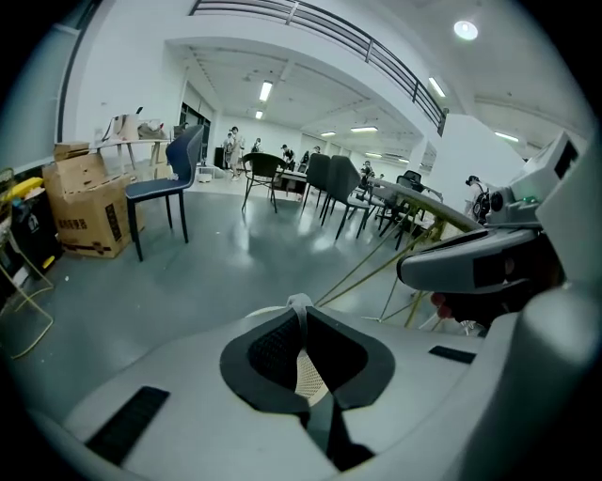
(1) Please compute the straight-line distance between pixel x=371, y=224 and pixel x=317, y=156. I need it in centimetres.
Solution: 158.3cm
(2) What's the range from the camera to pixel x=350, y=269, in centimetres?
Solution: 115.0cm
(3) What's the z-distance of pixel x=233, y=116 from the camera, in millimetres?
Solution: 4338mm
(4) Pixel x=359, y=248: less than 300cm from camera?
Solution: yes
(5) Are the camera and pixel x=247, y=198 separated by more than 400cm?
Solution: no
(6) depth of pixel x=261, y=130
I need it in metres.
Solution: 4.840m
